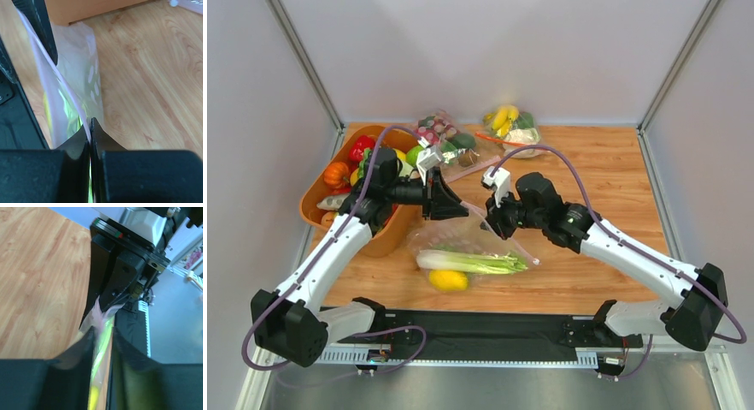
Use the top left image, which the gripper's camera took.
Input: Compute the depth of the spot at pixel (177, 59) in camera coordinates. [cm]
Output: Roughly 35.1 centimeters from the viewpoint.
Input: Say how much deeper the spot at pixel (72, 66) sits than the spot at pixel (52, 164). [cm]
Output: It's 34.9 centimeters farther away.
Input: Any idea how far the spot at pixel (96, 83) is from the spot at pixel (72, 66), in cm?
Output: Around 7.0 centimeters.
